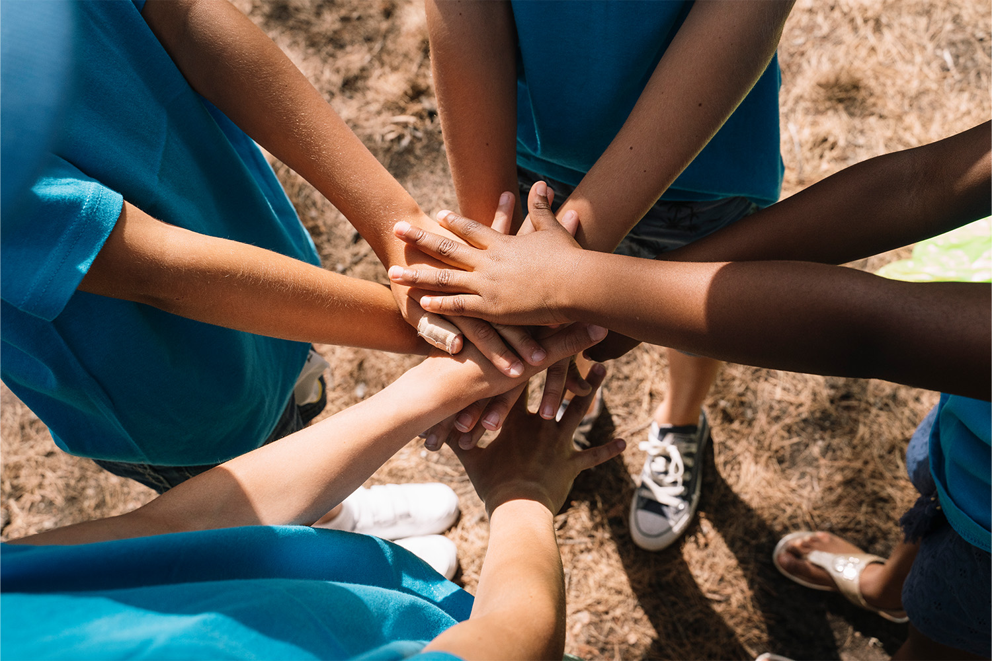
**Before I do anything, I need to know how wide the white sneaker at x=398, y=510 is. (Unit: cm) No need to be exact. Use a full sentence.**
A grasp on the white sneaker at x=398, y=510 requires a jaw opening of about 7 centimeters.

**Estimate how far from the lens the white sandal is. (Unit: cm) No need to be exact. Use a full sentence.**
In camera coordinates, the white sandal has a depth of 84 centimeters.

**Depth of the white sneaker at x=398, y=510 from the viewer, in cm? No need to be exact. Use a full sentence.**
The white sneaker at x=398, y=510 sits 91 centimeters from the camera.

